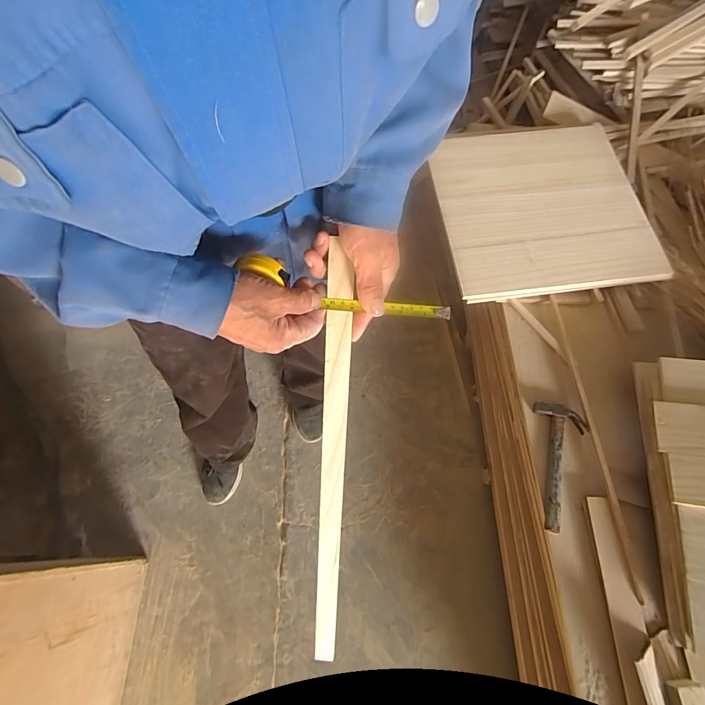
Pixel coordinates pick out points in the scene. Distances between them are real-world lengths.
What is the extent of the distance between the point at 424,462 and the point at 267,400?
503 millimetres

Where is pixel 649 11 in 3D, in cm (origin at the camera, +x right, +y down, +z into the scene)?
(98.1, -112.9, 128.6)

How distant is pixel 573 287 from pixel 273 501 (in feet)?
3.233

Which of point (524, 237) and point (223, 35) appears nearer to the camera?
point (223, 35)

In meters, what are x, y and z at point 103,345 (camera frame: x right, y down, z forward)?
(-0.763, -0.023, 1.193)

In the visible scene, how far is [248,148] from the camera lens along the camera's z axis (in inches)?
8.12

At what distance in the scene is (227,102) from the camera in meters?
0.181

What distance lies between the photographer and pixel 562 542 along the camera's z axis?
33.00 inches

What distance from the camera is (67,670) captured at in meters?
0.703

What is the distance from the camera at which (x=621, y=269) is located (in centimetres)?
104.3

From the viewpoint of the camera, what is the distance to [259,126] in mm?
196

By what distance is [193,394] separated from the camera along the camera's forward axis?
70.7 centimetres

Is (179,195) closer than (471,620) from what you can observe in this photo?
Yes

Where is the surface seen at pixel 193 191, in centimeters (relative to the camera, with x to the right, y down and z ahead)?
(-9.9, -10.0, 24.2)

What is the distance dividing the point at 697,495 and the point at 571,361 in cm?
36.5

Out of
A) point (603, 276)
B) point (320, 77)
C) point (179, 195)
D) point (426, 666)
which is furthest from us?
point (603, 276)

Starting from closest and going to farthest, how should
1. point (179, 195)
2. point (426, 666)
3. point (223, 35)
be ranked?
point (223, 35), point (179, 195), point (426, 666)

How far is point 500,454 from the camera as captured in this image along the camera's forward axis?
3.490ft

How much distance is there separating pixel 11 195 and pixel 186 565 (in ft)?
3.356

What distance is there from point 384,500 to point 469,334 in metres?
0.589

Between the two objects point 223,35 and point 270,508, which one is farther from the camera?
point 270,508

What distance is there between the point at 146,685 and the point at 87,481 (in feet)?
1.637

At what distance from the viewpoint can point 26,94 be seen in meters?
0.152
